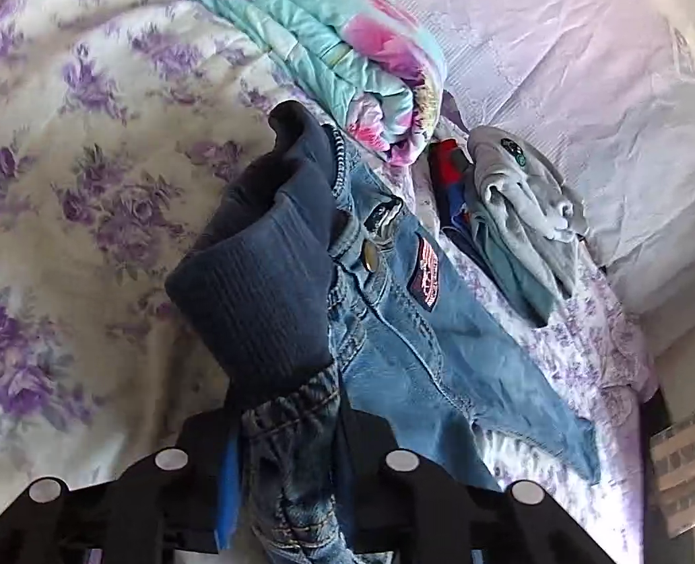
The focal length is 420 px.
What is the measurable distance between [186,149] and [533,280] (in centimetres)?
49.9

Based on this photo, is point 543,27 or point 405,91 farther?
point 543,27

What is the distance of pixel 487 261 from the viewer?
0.542 metres

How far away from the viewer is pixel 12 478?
8.4 centimetres

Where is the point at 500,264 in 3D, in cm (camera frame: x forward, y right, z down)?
(54.5, 21.2, -2.4)

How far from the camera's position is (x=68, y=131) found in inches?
6.46

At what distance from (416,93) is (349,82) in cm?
7.3

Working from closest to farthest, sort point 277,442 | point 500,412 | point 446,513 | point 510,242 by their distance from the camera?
point 446,513 → point 277,442 → point 500,412 → point 510,242

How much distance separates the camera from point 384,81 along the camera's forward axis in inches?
15.90

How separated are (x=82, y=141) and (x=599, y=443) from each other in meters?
0.932

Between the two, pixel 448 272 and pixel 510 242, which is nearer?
pixel 448 272

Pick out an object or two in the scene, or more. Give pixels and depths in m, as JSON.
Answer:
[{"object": "jeans", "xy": [396, 310], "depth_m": 0.262}]

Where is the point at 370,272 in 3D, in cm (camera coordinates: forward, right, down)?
(25.3, 1.4, -0.6)

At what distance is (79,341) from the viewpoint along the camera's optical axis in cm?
12.7

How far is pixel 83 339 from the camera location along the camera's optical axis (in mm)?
129

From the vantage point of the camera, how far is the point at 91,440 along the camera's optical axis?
112 mm

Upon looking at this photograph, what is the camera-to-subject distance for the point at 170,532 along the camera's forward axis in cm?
6.0

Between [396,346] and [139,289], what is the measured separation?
0.149m
